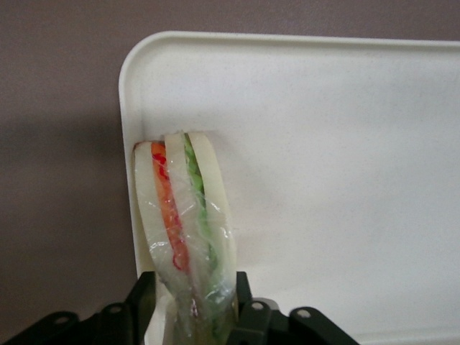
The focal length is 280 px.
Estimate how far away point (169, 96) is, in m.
0.18
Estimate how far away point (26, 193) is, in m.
0.19
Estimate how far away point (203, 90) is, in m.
0.18
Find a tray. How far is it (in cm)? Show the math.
Position in the image: (334, 132)
Opposite edges: (288, 310), (291, 37)
Size in the image = √((291 - 288)² + (310 - 37)²) = 273 px
True size ≈ 21.6 cm
Depth = focal length · true size / size in the image = 280 · 21.6 / 273 = 22.2 cm
